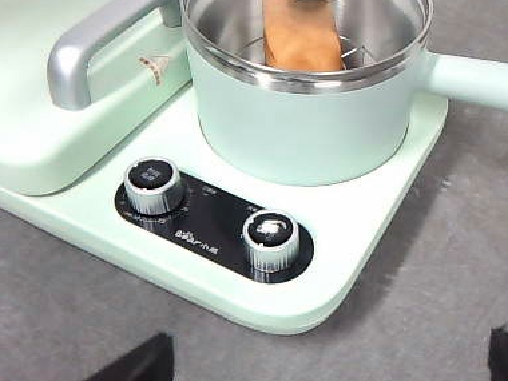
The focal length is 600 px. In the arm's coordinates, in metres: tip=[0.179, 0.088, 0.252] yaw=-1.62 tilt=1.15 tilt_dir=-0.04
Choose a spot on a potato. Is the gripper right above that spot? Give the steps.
Potato: pixel (302, 30)
Where the gripper would land: below the image
Error right in the image ≈ -0.019 m
Error up in the image ≈ 0.275 m
Image right, in the arm's axes = (cos(yaw), sin(yaw)) = (cos(-1.62), sin(-1.62)) = (-0.049, -0.999)
Image up, in the arm's axes = (-sin(yaw), cos(yaw)) = (0.999, -0.049)
Move = error right · image right + error up · image up = -0.019 · (-0.049, -0.999) + 0.275 · (0.999, -0.049) = (0.276, 0.006) m
Goal = tip + move = (0.179, 0.088) + (0.276, 0.006) = (0.455, 0.094) m
Distance to move = √(0.276² + 0.006²) = 0.276 m
Lined up (within 0.02 m)? 0.276 ≥ 0.02, so no
